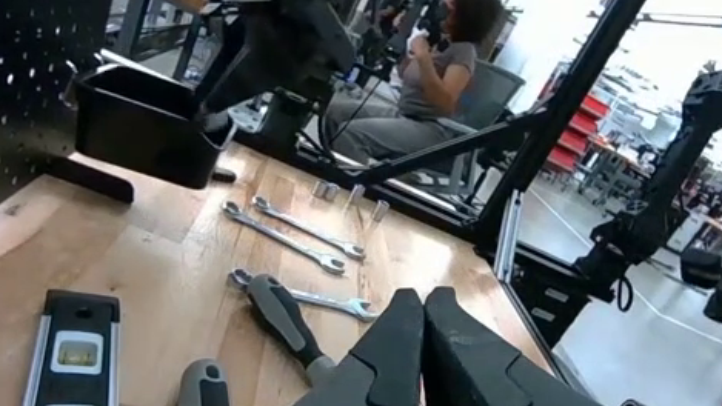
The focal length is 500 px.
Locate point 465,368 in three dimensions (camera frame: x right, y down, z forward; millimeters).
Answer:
(15, 24, 69)

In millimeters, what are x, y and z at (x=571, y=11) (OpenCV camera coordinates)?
(1681, -1523, 3973)

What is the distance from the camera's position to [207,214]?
0.504 m

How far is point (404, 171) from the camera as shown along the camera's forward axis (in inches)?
30.42

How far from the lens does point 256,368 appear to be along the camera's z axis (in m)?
0.341

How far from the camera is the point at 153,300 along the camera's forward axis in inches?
14.05

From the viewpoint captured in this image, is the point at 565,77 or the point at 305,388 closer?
the point at 305,388

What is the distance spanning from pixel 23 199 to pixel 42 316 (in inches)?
5.42

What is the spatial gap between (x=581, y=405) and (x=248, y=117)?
2.519 feet

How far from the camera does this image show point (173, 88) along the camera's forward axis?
45.4cm

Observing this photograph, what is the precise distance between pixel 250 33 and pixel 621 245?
0.738 meters

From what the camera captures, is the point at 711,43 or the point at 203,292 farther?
the point at 711,43

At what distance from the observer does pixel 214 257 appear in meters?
0.442

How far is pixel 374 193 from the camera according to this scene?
2.578 feet

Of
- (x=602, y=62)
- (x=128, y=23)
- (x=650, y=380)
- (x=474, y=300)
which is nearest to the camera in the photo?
(x=474, y=300)

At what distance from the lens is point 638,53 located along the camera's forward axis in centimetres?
434.2

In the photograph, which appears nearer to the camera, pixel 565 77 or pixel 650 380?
pixel 565 77

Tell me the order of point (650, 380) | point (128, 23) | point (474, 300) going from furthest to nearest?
point (650, 380), point (128, 23), point (474, 300)

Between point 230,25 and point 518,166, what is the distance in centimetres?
50.5

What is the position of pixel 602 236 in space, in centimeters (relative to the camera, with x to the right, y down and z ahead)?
(43.3, 5.9, 87.3)

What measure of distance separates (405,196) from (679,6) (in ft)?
15.213

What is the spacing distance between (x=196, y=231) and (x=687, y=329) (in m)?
4.369

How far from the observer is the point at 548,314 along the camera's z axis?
2.834 feet
